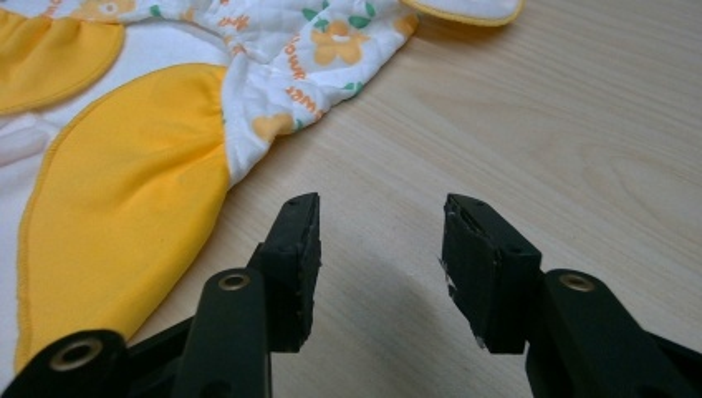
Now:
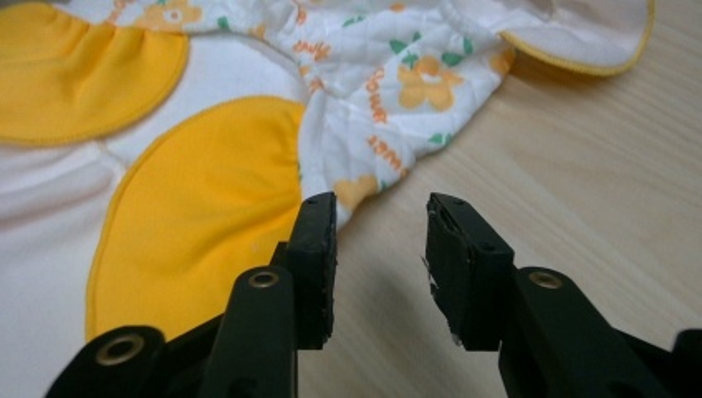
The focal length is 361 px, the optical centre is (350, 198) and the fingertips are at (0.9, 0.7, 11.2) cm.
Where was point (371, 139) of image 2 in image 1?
[289, 89]
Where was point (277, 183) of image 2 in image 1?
[203, 129]
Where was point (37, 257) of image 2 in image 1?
out of view
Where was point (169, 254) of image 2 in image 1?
[101, 191]
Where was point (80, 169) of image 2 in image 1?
[14, 134]
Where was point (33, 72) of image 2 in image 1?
out of view
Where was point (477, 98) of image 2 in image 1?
[383, 52]
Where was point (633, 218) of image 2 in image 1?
[521, 136]
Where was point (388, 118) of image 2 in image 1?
[306, 76]
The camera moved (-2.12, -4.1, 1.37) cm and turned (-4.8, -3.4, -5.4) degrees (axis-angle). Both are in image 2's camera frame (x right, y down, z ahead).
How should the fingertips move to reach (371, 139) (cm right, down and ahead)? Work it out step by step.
Match in image 1: (289, 89)
Lens distortion: small
With the camera's turn undone = (289, 89) rotated by (4.8, 3.4, 5.4) degrees = (321, 52)
Parallax in y = 52 - 139 = -87 px
Pixels from centre = 52 - 198 = -146 px
Depth = (focal length × move down - pixels from centre × move ahead) / parallax = (361 × (-4.1) - (-146) × 1.37) / (-87) = (-1480.1 - (-200.02)) / (-87) = -1280.08 / (-87) = 14.7 cm
Right of the camera = (x - centre x) × depth / focal length = (371 - 350) × 14.7 / 361 = 0.9 cm
Down from the camera = (y - centre y) × depth / focal length = (139 - 198) × 14.7 / 361 = -2.4 cm
From the fingertips = (right, down, depth) - fingertips = (0.9, -2.4, 14.7) - (0.9, 0.7, 11.2) = (0.0, -3.1, 3.5) cm
Between the fingers? no
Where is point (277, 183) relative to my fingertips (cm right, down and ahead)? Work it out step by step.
Match in image 1: (203, 129)
Lens distortion: small
With the camera's turn undone = (203, 129) rotated by (4.8, 3.4, 5.4) degrees = (233, 86)
Parallax in y = 86 - 183 = -97 px
Pixels from centre = 86 - 198 = -112 px
Depth = (focal length × move down - pixels from centre × move ahead) / parallax = (361 × (-4.1) - (-112) × 1.37) / (-97) = (-1480.1 - (-153.44)) / (-97) = -1326.66 / (-97) = 13.7 cm
Right of the camera = (x - centre x) × depth / focal length = (277 - 350) × 13.7 / 361 = -2.8 cm
Down from the camera = (y - centre y) × depth / focal length = (183 - 198) × 13.7 / 361 = -0.6 cm
From the fingertips = (right, down, depth) - fingertips = (-2.8, -0.6, 13.7) - (0.9, 0.7, 11.2) = (-3.7, -1.3, 2.5) cm
Between the fingers? no
